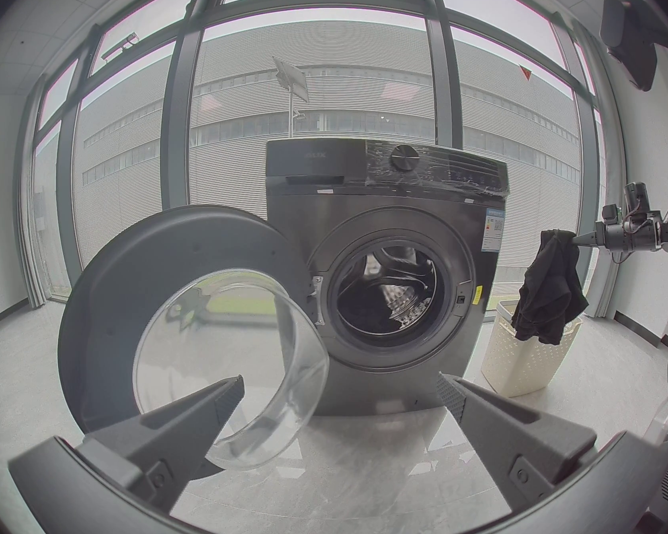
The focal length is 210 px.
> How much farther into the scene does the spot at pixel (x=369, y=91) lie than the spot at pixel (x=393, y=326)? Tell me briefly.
That's about 9.4 inches.
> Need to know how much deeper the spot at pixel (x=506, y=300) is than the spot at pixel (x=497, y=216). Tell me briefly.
11.8 inches, approximately.
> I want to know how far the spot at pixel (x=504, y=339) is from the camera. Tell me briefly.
It's 25.3 inches away.
